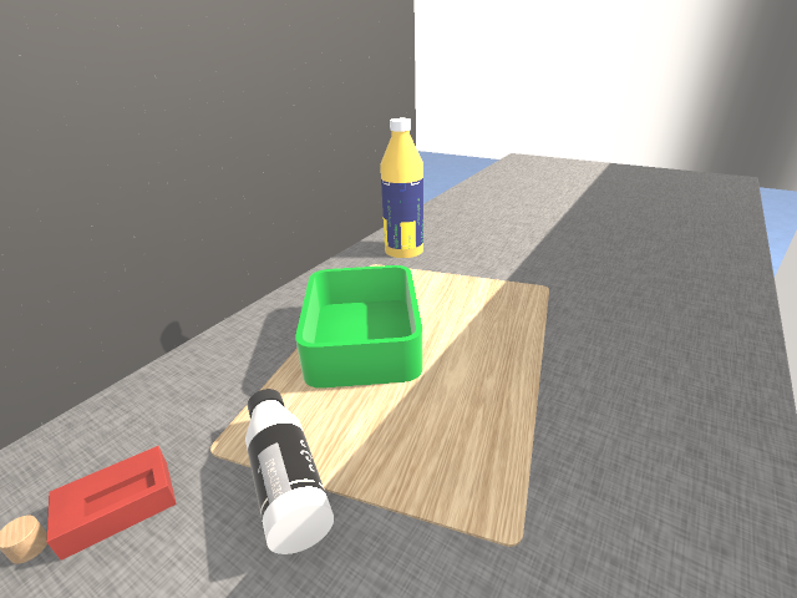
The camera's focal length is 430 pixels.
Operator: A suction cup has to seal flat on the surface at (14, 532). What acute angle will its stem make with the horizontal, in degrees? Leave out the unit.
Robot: 90
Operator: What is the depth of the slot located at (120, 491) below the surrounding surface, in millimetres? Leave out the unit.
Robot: 6
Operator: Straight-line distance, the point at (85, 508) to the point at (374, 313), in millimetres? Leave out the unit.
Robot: 330
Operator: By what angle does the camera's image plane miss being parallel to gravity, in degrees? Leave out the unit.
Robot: 31
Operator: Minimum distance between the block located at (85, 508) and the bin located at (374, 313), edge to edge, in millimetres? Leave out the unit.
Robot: 136
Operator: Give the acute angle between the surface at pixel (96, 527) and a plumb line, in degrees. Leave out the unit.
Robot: 1
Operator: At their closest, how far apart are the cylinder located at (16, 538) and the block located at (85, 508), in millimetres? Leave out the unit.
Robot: 7
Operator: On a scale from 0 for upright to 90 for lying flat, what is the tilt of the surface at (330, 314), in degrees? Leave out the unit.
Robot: 90
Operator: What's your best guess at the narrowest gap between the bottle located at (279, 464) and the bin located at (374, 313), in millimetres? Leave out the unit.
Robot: 41
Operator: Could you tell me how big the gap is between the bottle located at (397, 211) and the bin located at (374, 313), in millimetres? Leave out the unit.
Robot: 132
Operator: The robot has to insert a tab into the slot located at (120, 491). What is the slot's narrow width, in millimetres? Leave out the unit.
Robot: 17
